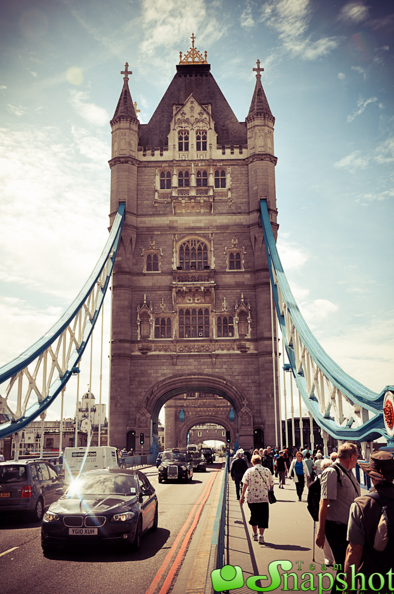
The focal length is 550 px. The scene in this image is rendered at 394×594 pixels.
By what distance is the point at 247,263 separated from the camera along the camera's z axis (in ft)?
140

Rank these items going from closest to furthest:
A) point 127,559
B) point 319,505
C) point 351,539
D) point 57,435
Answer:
point 351,539 → point 319,505 → point 127,559 → point 57,435

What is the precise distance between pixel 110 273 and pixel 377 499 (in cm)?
3724

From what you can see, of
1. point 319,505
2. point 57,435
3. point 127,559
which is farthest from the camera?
point 57,435

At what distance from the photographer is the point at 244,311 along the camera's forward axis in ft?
136

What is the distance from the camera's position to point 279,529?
1134 cm

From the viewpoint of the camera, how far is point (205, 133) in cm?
4677

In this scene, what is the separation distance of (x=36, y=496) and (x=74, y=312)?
20.1 m

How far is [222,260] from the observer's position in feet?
141

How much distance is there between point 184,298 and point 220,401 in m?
34.0

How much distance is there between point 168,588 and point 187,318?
35.3 meters

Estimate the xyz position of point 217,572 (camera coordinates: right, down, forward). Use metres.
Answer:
(0.21, 2.83, 5.69)

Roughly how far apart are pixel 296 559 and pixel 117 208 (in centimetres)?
3793

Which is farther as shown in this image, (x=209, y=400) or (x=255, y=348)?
(x=209, y=400)

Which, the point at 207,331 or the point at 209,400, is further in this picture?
the point at 209,400

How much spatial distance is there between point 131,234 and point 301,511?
3147 centimetres

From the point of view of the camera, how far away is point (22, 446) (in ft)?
262

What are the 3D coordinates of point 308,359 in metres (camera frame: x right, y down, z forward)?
(6.41, 3.57, 31.74)

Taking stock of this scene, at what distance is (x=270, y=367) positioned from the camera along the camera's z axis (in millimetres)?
39676

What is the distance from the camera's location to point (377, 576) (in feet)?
13.5

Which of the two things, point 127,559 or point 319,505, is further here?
point 127,559

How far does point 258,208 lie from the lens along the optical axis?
141ft

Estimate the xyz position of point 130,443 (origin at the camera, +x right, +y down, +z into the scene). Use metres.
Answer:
(-4.74, 10.46, 39.45)
